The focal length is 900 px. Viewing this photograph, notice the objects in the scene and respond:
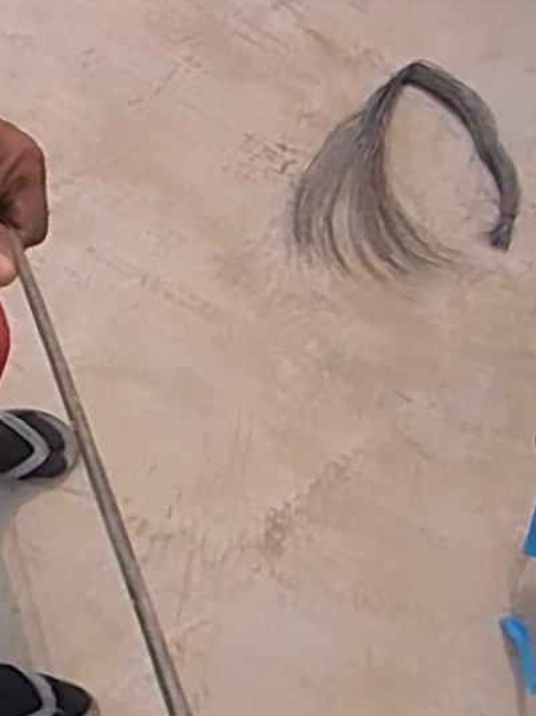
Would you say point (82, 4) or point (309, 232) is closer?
point (309, 232)

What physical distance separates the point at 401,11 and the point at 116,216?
780 mm

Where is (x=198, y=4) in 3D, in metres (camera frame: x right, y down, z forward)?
(-0.149, -0.756, 1.911)

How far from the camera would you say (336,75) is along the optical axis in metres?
1.840

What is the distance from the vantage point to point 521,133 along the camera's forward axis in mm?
1776

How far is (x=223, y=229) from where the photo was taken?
1.675 metres

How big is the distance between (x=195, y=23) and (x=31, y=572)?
1170mm

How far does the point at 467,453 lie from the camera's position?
150.0cm

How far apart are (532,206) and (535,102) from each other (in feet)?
0.811

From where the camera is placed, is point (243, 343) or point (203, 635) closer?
point (203, 635)

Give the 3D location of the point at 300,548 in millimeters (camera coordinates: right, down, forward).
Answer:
(51, 300, 1436)

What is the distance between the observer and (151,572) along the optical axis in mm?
1426

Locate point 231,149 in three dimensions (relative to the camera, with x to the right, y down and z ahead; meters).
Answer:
(-0.071, -0.410, 1.761)

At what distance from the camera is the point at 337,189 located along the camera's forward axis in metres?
1.706

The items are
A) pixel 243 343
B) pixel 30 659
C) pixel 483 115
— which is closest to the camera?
pixel 30 659

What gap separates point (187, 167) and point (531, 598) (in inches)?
38.65

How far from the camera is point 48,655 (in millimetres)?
1365

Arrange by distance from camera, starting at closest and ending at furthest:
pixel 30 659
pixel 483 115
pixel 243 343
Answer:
pixel 30 659, pixel 243 343, pixel 483 115

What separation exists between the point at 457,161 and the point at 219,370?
2.104 feet

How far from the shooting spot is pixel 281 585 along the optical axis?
4.649 feet

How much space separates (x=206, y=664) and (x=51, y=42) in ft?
4.190

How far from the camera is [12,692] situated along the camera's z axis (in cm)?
130.7
